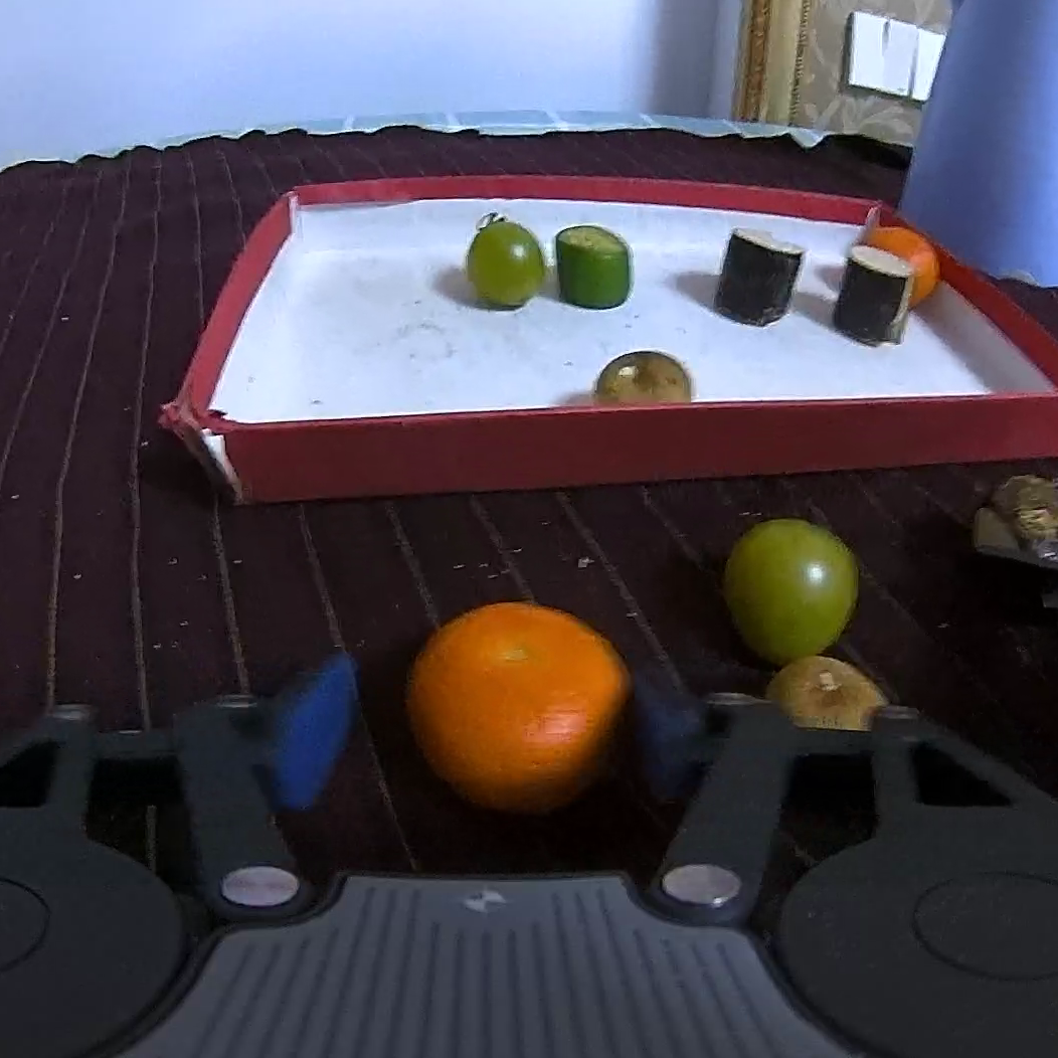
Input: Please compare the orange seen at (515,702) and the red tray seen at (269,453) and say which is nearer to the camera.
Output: the orange
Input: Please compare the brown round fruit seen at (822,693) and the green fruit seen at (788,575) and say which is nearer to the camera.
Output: the brown round fruit
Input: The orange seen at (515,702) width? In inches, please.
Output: 1.5 inches
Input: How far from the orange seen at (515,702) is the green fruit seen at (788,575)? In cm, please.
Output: 7.5 centimetres
